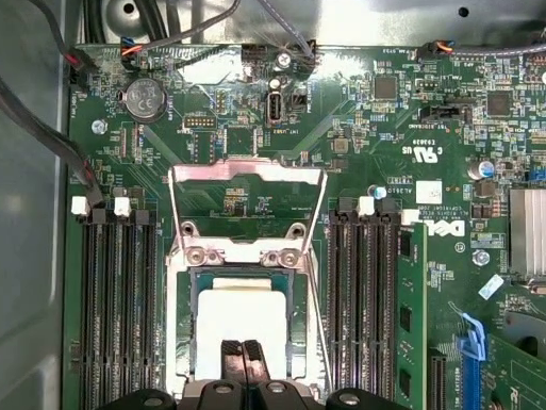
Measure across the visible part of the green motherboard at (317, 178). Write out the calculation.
True size ≈ 17.3 cm
Endpoints: (313, 388), (320, 47)
Apparent size = √((320 - 313)² + (388 - 47)²) = 341 px
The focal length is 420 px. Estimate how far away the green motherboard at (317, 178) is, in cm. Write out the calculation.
Depth = focal length × true size / apparent size = 420 × 17.3 / 341 = 21.3 cm
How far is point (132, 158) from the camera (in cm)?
21.6
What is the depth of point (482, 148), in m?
0.213
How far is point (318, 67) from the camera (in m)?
0.216
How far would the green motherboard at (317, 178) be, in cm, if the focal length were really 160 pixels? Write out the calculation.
Depth = focal length × true size / apparent size = 160 × 17.3 / 341 = 8.1 cm
